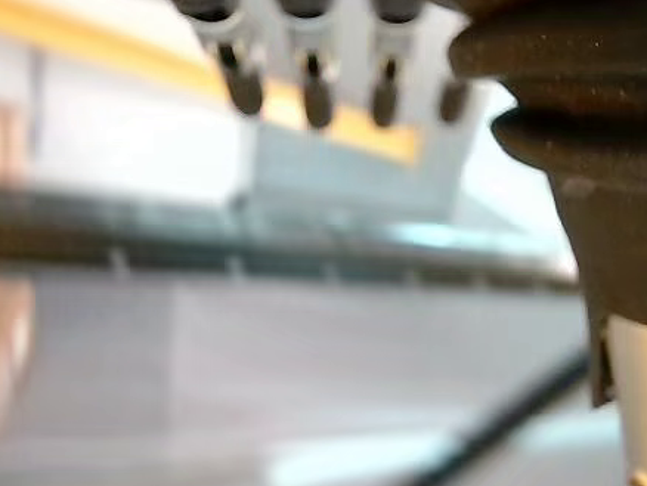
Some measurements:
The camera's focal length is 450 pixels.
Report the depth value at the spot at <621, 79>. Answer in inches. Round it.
2

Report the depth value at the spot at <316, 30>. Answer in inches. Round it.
5

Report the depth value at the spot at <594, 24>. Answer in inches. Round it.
2

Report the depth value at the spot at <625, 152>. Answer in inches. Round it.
2

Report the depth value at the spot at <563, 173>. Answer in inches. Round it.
3

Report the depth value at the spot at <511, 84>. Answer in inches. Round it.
3

